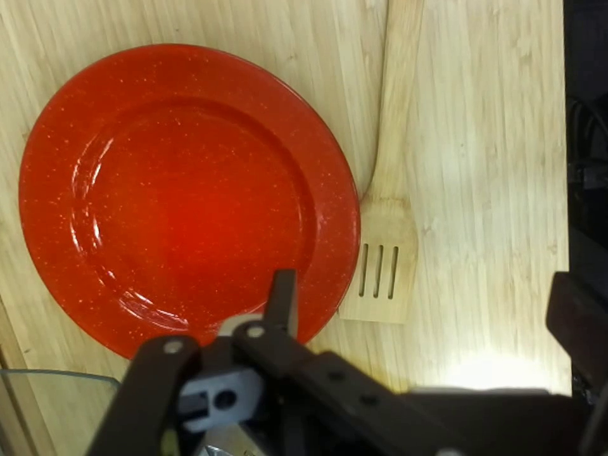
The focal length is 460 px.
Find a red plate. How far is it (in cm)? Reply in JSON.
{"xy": [188, 196], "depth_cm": 36.6}
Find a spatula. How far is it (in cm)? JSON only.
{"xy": [388, 184], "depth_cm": 35.1}
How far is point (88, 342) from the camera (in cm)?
41.3
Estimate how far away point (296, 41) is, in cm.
32.8
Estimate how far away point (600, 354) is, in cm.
13.0
